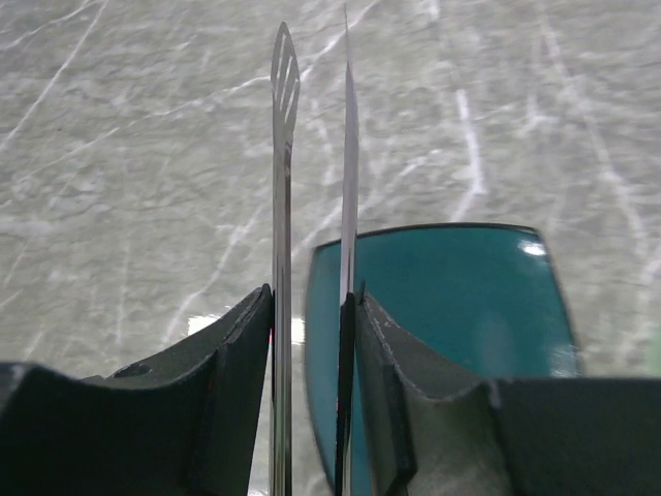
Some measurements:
Operator: Do you think the spot at pixel <357, 156> or the spot at pixel <381, 349> is closer to the camera?
Robot: The spot at pixel <381, 349>.
Operator: Give me the range from the camera to the spot at pixel <533, 32>.
Robot: 37.6 cm, roughly.
Operator: Does the spot at pixel <129, 333> lie beyond 10 cm of the camera?
Robot: Yes
Operator: Depth of the spot at pixel <75, 158> from the viewer?
Robot: It's about 34.7 cm away.
